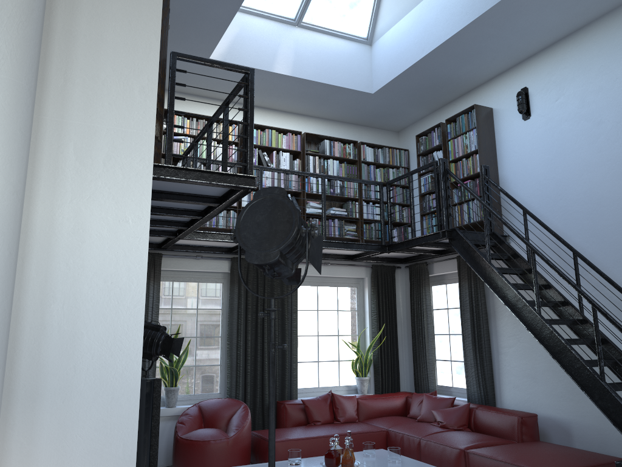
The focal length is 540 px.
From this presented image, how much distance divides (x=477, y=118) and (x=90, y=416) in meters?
5.80

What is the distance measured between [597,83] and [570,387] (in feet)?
10.0

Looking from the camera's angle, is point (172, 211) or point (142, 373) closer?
point (172, 211)

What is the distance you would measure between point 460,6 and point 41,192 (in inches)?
199

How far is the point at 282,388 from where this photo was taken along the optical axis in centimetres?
676

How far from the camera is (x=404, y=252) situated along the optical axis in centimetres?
697

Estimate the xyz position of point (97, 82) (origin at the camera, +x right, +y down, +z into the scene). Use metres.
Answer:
(-0.80, -0.48, 2.01)

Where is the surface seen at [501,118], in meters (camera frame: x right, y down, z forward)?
(2.32, -1.13, 6.57)

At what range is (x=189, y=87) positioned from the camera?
6937 millimetres

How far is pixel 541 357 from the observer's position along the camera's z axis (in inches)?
226

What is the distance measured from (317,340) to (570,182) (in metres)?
3.75

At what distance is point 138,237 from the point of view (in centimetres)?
197

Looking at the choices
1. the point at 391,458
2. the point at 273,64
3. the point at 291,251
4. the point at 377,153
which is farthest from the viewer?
the point at 377,153

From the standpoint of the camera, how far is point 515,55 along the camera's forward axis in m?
6.20

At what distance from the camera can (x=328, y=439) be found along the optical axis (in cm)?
586

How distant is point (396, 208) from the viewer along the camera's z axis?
7917 millimetres

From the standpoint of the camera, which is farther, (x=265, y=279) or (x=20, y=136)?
(x=265, y=279)

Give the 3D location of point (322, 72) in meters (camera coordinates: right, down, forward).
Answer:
(0.15, -1.77, 6.86)

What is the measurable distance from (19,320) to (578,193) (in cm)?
530

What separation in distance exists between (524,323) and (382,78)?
3583 millimetres

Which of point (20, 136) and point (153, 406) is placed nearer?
point (20, 136)

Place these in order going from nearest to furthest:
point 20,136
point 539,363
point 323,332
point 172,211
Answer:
point 20,136, point 172,211, point 539,363, point 323,332

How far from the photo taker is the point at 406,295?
798 centimetres
